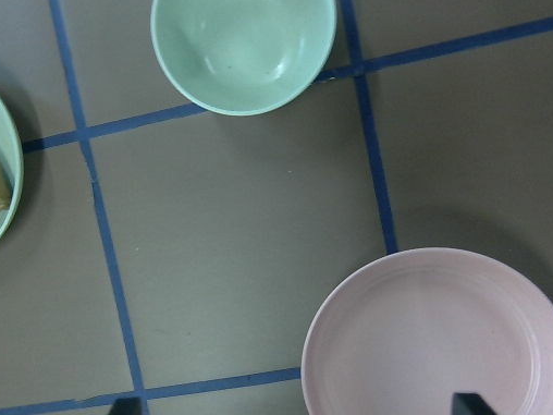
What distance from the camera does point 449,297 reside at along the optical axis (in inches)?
15.96

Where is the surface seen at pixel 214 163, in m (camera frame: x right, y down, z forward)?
(-0.052, -0.037, 0.431)

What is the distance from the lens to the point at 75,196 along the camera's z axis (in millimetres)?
450

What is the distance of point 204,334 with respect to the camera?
0.445 metres

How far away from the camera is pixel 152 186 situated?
440mm

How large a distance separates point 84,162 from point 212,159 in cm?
11.7

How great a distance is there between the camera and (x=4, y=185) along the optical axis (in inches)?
17.69

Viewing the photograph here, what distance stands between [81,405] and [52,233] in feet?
0.536

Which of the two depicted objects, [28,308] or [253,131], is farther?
[28,308]

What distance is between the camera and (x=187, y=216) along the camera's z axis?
0.438 m

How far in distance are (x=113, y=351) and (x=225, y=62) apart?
274 millimetres

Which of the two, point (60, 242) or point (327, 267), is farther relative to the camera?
point (60, 242)

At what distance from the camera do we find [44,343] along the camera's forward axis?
46.6cm

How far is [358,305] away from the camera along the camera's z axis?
0.412 m

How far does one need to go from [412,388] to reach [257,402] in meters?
0.133

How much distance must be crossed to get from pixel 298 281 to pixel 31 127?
0.900 ft

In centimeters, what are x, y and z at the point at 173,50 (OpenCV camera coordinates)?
(-7.9, -12.1, 39.4)

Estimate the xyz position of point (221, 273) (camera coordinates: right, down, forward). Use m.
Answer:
(-0.048, 0.058, 0.438)

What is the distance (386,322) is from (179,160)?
0.720 feet

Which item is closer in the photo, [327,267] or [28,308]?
[327,267]

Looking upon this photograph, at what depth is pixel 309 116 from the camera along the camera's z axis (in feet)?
1.370
